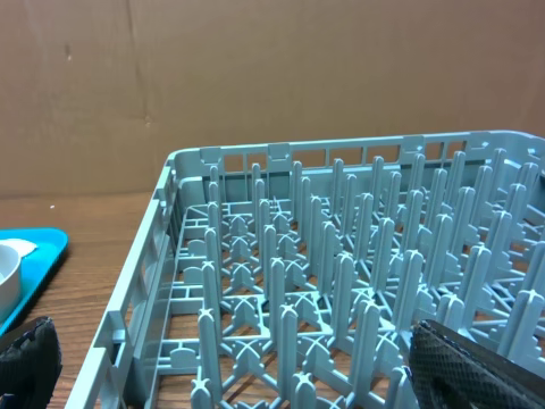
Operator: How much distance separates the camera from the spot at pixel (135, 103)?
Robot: 55.7 centimeters.
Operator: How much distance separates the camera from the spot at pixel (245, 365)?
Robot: 28.8 centimeters.
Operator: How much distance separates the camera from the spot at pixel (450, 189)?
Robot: 48.2 centimeters.
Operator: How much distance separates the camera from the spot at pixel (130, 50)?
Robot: 52.2 centimeters.
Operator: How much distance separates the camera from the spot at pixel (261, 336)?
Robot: 31.0 centimeters.
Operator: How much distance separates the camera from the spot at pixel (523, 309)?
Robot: 26.3 centimeters.
